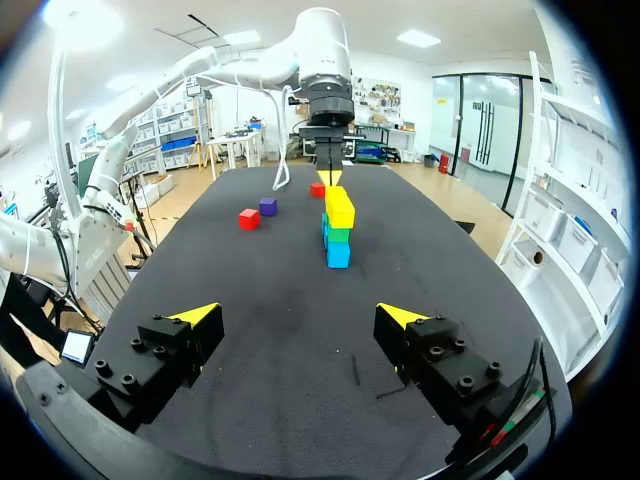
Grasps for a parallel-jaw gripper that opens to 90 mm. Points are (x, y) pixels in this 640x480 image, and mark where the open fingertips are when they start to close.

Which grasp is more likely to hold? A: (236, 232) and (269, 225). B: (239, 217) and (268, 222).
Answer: B

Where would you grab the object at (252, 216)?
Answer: [[234, 226], [265, 219]]

